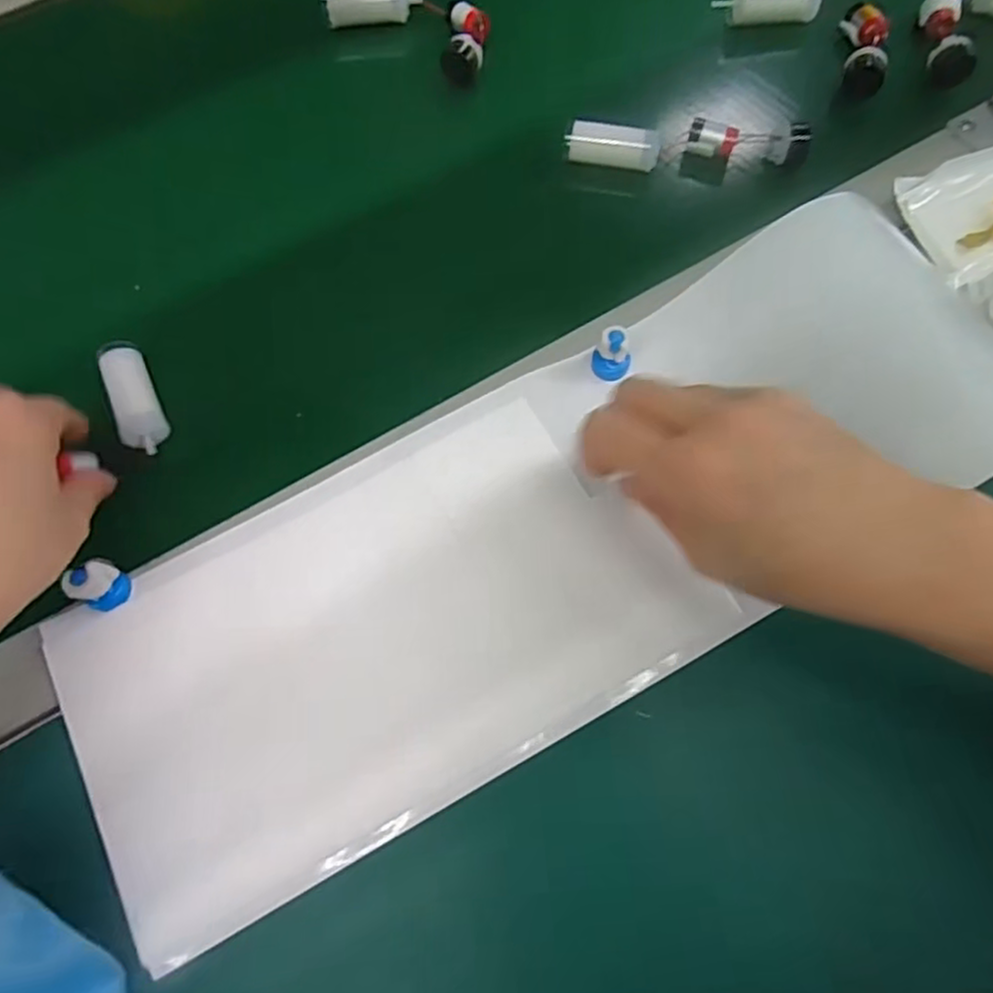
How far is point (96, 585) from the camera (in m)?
0.283
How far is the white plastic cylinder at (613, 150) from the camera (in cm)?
37.4
